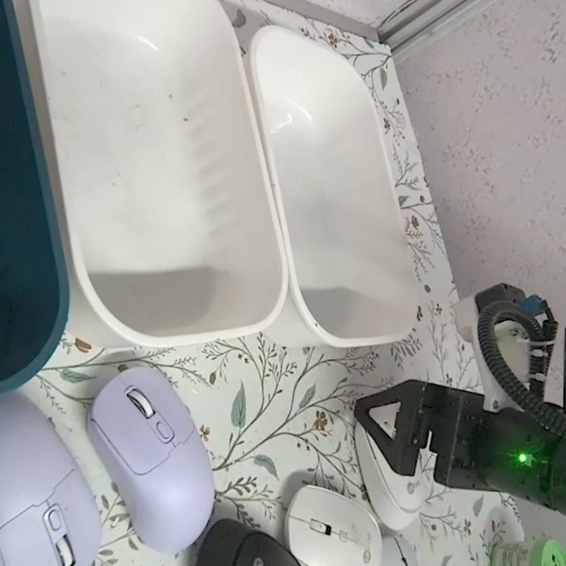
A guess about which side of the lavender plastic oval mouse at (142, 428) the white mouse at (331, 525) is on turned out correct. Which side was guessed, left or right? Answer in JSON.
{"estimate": "right"}
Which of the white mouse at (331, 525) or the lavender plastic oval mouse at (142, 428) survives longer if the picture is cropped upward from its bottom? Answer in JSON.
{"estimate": "the lavender plastic oval mouse"}
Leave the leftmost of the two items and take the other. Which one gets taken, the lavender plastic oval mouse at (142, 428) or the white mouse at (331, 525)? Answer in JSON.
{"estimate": "the white mouse"}
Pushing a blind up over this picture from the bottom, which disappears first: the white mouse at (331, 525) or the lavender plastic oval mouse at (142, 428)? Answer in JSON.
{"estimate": "the white mouse"}
